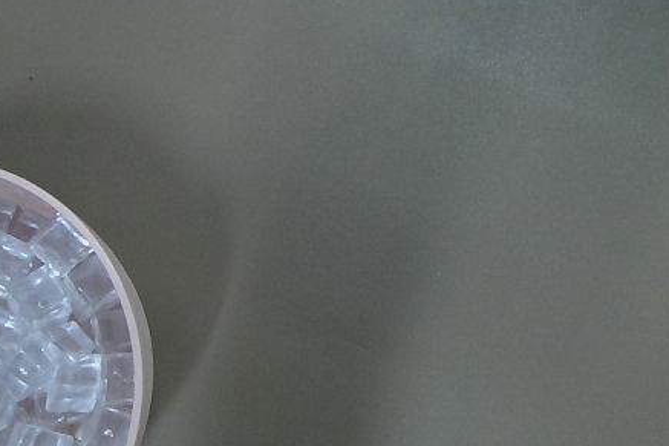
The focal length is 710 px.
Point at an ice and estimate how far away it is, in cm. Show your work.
Pixel: (60, 247)
Edges: (42, 229), (76, 262)
Apparent size = √((76 − 42)² + (262 − 229)²) = 47 px
Real size ≈ 2.2 cm
Distance = focal length × real size / apparent size = 710 × 2.2 / 47 = 33.2 cm
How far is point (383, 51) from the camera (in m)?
0.397
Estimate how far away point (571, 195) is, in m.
0.379
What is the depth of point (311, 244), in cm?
39.2
